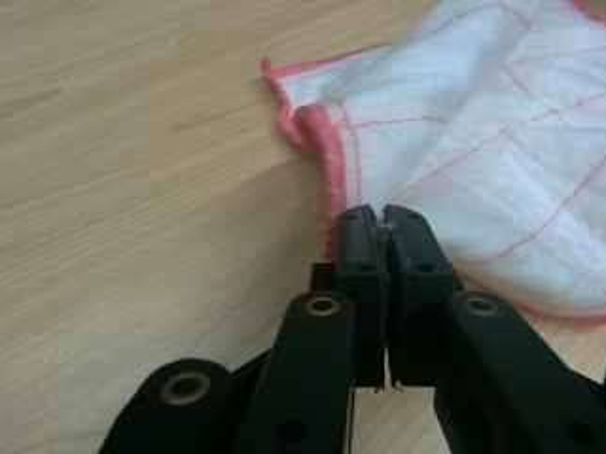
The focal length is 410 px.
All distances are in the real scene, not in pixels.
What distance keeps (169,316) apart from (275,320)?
0.038 meters

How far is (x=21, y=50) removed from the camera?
0.226 m

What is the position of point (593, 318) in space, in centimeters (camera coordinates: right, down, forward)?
(11.0, 3.5, 14.5)

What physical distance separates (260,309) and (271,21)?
0.581 ft

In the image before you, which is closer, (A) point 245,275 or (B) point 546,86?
(A) point 245,275

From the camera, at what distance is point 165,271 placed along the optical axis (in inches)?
6.30

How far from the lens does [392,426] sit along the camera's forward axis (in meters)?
0.131

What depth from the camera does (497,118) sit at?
0.190 metres

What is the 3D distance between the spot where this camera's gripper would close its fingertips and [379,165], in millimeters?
58

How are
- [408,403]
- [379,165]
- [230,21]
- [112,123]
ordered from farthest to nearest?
[230,21] → [112,123] → [379,165] → [408,403]

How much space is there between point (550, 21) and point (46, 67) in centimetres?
28.1

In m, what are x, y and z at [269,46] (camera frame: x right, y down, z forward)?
(-0.018, -0.102, 0.232)

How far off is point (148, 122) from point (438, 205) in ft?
0.457

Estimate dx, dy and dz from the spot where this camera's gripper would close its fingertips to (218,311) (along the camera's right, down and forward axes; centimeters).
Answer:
(-5.0, 2.4, 4.1)

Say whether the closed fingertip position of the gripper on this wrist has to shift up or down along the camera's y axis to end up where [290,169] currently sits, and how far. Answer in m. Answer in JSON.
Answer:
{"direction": "up", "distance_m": 0.033}

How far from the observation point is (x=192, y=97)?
0.686 ft

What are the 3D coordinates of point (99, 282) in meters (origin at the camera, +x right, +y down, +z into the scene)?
(-0.075, 0.021, 0.158)

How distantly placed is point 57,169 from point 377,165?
0.137m

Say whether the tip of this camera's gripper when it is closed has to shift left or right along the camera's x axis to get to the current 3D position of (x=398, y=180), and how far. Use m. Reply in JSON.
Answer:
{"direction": "right", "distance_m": 0.019}

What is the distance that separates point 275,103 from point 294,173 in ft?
0.151

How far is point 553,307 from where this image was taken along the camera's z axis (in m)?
0.143

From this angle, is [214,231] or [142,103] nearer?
[214,231]

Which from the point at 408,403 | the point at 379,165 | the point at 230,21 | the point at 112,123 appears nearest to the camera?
the point at 408,403

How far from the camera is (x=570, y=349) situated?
0.465 feet

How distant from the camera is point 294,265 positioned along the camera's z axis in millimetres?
161

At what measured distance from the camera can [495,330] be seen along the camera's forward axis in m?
0.063

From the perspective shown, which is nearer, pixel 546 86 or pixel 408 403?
pixel 408 403
